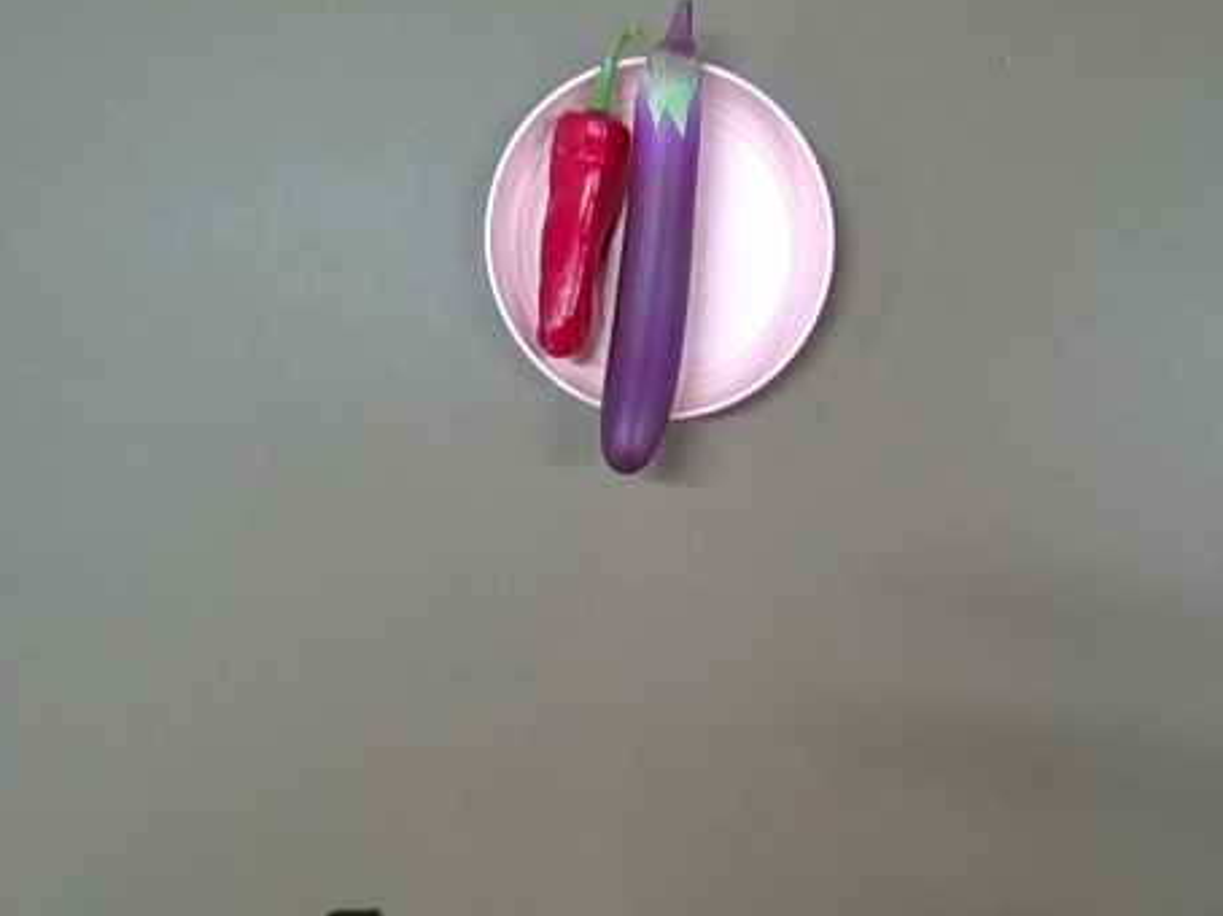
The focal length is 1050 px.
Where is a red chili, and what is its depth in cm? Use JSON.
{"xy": [593, 144], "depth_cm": 55.8}
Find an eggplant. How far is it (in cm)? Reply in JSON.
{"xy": [653, 289], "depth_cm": 56.6}
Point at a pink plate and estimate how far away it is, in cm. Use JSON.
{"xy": [766, 222], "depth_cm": 60.6}
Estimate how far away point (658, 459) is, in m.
0.639
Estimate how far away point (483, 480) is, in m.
0.642
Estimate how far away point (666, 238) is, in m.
0.562
